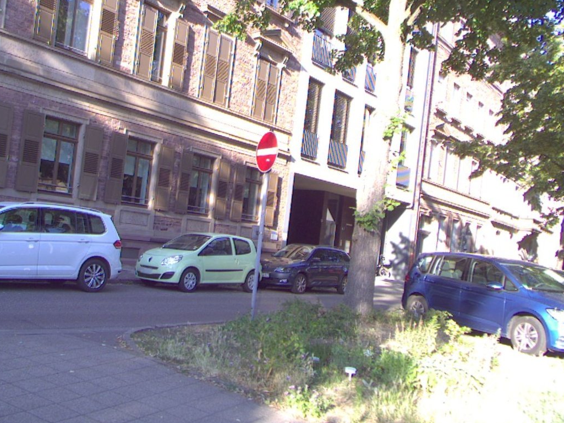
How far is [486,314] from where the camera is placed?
10.5m

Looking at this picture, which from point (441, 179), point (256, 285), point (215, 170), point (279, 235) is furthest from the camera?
point (441, 179)

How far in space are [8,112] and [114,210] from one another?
159 inches

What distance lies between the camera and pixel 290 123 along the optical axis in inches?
860

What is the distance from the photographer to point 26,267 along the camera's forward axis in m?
9.49

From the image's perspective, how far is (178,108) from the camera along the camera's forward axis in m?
17.3

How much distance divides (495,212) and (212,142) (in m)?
29.3

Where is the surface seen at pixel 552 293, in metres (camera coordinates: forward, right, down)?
(10.14, 4.70, 1.39)

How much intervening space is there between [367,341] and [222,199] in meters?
12.3

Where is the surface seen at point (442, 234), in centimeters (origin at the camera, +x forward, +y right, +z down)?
(3455, 965, 136)

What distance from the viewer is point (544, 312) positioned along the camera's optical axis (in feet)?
31.0

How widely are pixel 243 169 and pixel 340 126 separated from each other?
1234 cm

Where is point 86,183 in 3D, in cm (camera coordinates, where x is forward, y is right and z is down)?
(1464, -548, -75)

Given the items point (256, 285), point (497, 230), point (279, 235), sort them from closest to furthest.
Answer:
point (256, 285) < point (279, 235) < point (497, 230)

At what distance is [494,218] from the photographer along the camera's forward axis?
4165 cm

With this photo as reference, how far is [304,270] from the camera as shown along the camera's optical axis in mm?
16233

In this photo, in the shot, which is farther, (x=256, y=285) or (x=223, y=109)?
(x=223, y=109)

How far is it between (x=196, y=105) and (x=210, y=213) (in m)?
3.58

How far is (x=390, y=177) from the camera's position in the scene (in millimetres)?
10050

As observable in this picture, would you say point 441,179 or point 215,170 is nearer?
point 215,170

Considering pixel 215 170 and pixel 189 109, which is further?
pixel 215 170

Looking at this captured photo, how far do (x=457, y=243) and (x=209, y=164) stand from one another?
22409 millimetres

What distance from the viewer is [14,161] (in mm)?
13078
